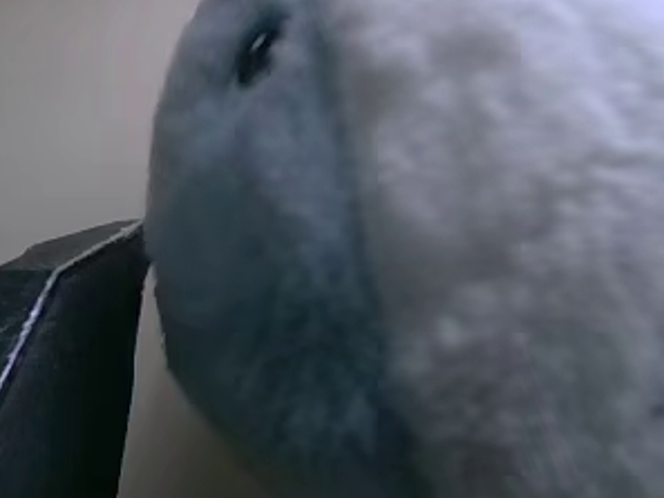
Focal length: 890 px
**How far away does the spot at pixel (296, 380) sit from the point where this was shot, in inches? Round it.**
3

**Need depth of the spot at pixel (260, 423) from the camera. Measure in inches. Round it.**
3

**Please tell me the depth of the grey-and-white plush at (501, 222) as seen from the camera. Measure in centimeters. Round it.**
6

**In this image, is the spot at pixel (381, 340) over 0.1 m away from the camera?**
no

